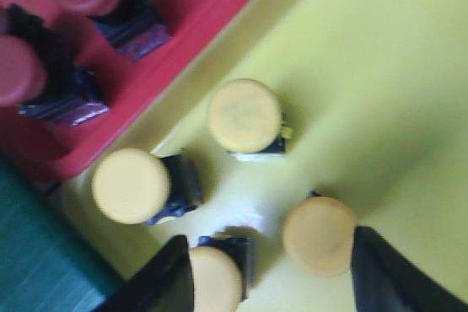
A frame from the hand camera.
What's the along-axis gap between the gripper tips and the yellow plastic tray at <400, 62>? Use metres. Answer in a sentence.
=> Along the tool axis, the yellow plastic tray at <400, 62> sits beyond the tool tip by 0.18 metres.
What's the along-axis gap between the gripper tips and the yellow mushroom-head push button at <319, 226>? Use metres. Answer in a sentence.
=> Along the tool axis, the yellow mushroom-head push button at <319, 226> sits beyond the tool tip by 0.08 metres.
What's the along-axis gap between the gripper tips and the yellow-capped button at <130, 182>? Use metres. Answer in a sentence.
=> Along the tool axis, the yellow-capped button at <130, 182> sits beyond the tool tip by 0.09 metres.
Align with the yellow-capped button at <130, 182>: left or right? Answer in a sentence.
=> For alignment with the yellow-capped button at <130, 182>, the direction of travel is left.
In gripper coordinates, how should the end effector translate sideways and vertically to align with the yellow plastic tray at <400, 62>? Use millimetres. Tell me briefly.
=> You'd move 83 millimetres right and 28 millimetres up.
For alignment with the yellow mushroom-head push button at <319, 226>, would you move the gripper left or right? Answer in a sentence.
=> With the gripper as reference, the yellow mushroom-head push button at <319, 226> sits to the right.
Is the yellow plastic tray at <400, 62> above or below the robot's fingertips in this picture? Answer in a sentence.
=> In the picture, the yellow plastic tray at <400, 62> is above the robot's fingertips.
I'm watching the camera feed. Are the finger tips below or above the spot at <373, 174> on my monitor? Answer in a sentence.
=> In the photo, the finger tips are below the spot at <373, 174>.
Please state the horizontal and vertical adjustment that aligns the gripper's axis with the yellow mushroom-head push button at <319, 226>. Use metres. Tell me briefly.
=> The gripper should go 0.02 metres right and 0.04 metres down.
